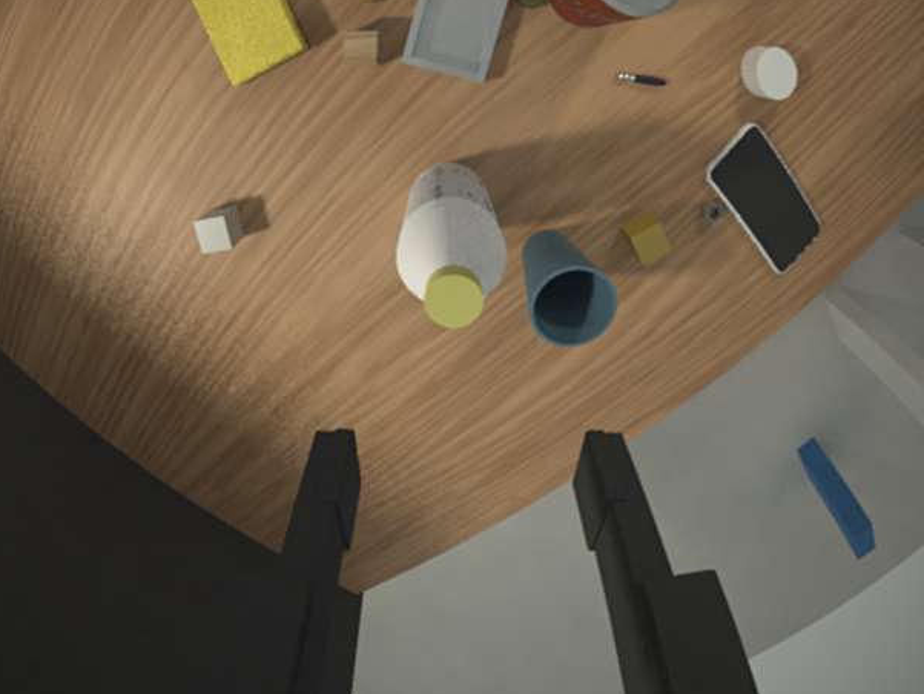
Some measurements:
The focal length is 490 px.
Determine if the end effector, advanced 37 centimetres along its pointing direction, would still be short of the cup. True or false? false
How far forward, along the gripper's axis, is the block near <218, 229> from the tips of the jaws? Report lengths in centimeters. A rough figure will do. Leave out the unit. 26
So if I just push forward from here, do I pass within 1.5 centimetres of the bottle? True or false? false
From the camera, how far is the block near <645, 238>? Report lengths in centimeters. A rough figure will do. Leave out the unit. 39
